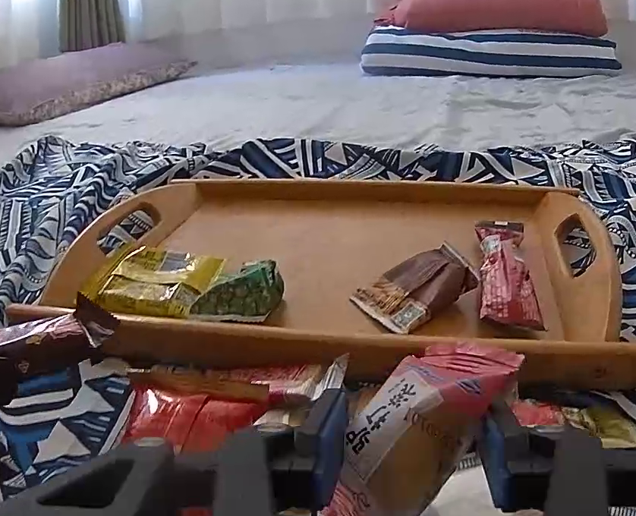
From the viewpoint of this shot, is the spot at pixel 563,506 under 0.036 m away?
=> no
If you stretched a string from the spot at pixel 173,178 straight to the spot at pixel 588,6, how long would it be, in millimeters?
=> 1126 mm
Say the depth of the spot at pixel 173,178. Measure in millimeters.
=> 580 mm
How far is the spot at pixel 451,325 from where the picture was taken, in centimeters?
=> 29.9 cm
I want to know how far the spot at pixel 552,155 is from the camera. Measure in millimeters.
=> 612 mm
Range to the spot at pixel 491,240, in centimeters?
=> 35.4 cm
